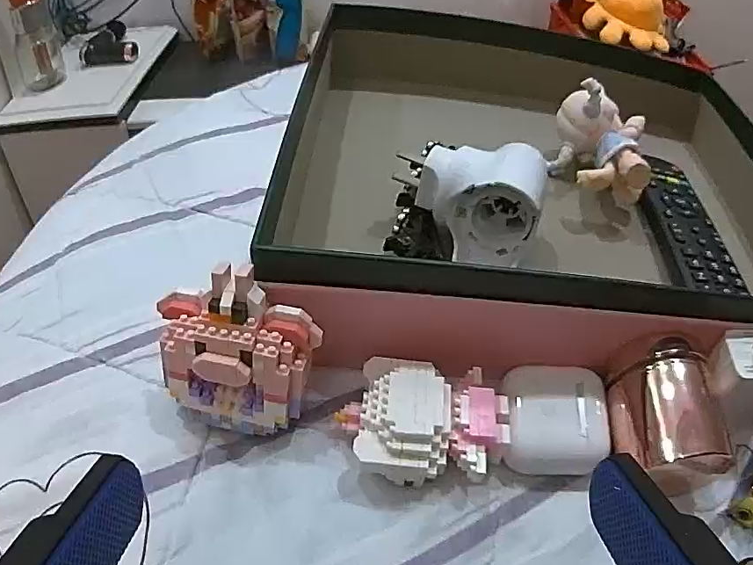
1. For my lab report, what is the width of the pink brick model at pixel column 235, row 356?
Around 5.9cm
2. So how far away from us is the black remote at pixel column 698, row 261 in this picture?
Around 23.4cm
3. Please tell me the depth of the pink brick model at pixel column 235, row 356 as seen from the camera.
Around 16.9cm
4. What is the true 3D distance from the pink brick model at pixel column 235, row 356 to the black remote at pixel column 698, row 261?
Around 22.2cm
